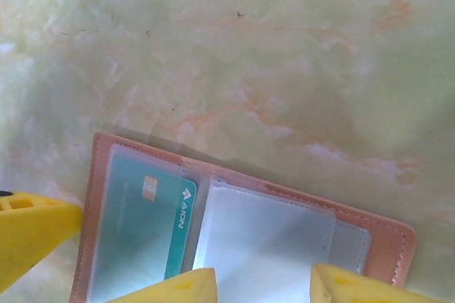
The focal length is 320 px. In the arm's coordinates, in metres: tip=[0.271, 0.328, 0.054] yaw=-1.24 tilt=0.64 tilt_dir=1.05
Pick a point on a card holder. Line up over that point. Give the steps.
Card holder: at (371, 245)
Going straight down, the gripper lands at: (303, 250)
Offset right in the picture ≈ 0.025 m
Offset up in the picture ≈ 0.003 m
Picture right, in the arm's axes = (cos(yaw), sin(yaw)) = (cos(-1.24), sin(-1.24)) = (0.325, -0.946)
Picture up, in the arm's axes = (-sin(yaw), cos(yaw)) = (0.946, 0.325)
Move = offset right × picture right + offset up × picture up = 0.025 × (0.325, -0.946) + 0.003 × (0.946, 0.325) = (0.011, -0.023) m
New position = tip + move = (0.271, 0.328) + (0.011, -0.023) = (0.282, 0.305) m
Distance to move = √(0.011² + (-0.023)²) = 0.025 m
Lined up before the move (within 0.02 m)? 0.025 ≥ 0.02, so no
